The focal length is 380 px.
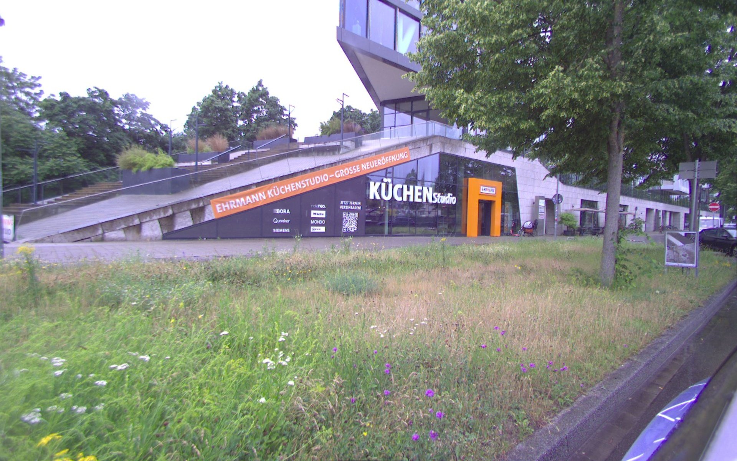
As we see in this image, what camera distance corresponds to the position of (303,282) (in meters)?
6.65

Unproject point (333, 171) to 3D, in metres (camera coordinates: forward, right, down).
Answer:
(19.75, -1.56, -2.74)

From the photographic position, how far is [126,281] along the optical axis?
5.09m

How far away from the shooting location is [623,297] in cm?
641

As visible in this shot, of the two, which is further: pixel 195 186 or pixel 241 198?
pixel 195 186

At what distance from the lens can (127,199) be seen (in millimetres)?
14657

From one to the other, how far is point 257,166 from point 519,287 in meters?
18.4

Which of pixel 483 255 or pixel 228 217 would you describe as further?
pixel 228 217

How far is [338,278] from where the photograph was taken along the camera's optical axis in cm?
638

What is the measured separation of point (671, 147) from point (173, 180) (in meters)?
20.9

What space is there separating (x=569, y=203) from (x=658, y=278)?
34.0 meters

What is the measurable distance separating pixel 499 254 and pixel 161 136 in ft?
141

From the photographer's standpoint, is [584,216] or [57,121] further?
[584,216]

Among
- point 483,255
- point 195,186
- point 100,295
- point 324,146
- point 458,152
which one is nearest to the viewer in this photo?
point 100,295

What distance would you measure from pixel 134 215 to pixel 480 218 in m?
23.5

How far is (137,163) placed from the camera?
61.2ft

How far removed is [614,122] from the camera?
7121 millimetres

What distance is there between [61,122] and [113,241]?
27.4 metres

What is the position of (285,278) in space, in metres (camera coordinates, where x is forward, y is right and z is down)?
(6.77, -1.38, 0.89)

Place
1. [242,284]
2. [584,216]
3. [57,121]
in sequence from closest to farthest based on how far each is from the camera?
1. [242,284]
2. [57,121]
3. [584,216]

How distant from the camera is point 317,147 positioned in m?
23.4

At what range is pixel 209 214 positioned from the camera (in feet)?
52.8

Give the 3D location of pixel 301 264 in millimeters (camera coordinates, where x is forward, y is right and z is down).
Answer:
(7695, -1247, 744)
